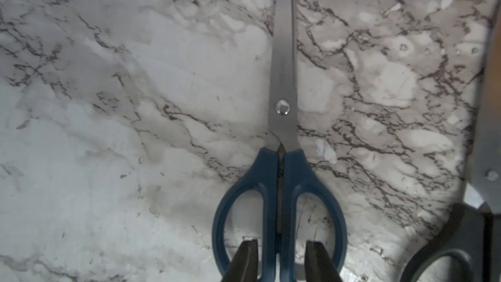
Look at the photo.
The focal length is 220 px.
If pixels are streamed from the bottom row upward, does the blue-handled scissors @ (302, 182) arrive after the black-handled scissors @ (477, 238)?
yes

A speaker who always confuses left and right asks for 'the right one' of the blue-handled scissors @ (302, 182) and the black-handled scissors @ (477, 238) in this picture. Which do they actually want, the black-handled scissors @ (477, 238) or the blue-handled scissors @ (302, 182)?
the blue-handled scissors

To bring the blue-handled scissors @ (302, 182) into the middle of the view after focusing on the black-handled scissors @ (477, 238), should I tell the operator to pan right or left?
left

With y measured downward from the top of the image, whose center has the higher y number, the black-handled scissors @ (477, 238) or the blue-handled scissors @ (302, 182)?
the black-handled scissors

